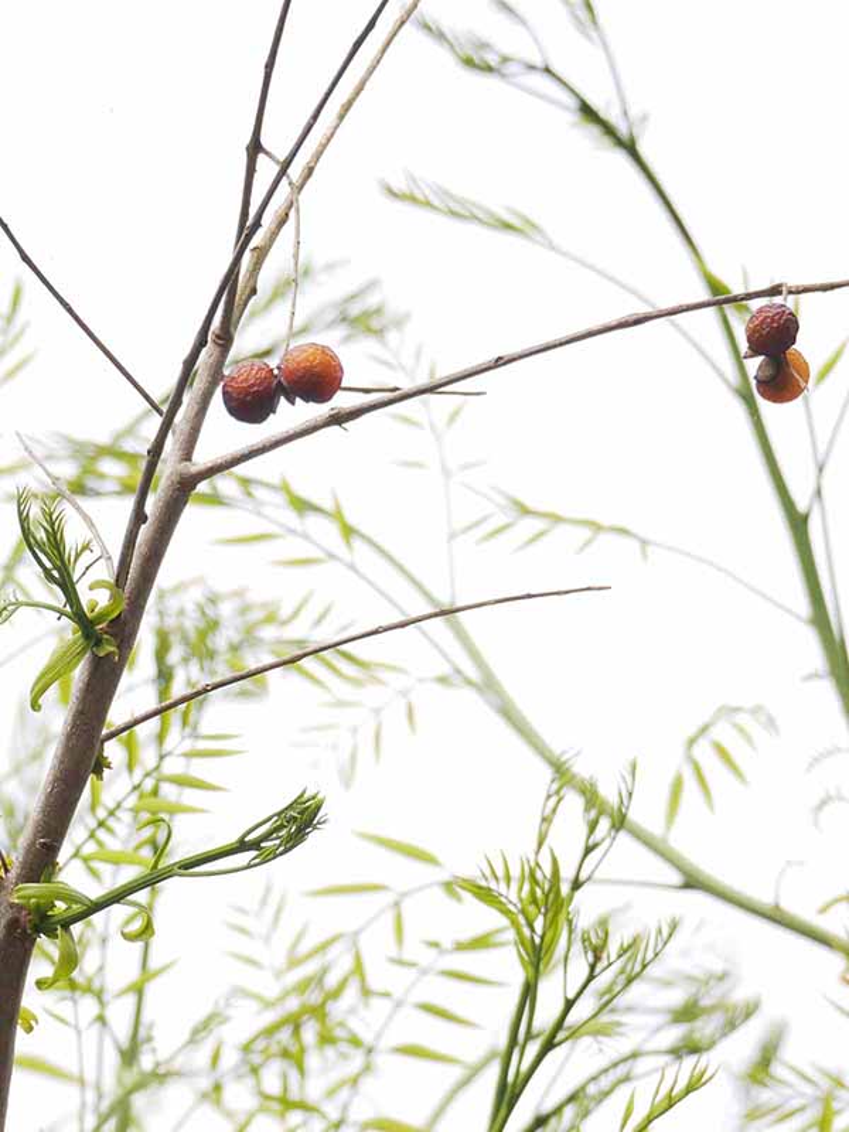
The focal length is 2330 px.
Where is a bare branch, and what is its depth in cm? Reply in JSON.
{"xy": [330, 645], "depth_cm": 66.4}
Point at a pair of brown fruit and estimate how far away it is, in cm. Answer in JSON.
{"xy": [282, 382], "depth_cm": 72.4}
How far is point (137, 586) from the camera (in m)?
0.657
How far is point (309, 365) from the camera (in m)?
0.717
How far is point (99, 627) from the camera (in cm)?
64.7
